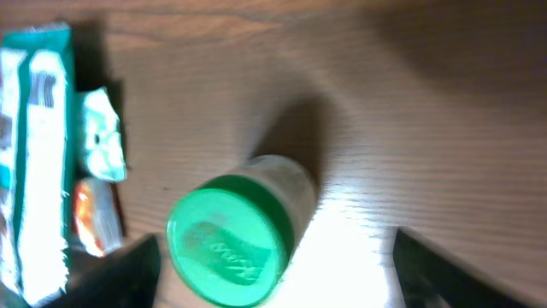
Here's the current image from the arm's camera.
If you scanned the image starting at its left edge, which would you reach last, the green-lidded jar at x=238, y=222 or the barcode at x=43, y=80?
the green-lidded jar
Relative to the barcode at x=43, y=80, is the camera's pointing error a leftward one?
no
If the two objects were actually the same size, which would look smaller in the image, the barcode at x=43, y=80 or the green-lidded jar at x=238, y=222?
the barcode
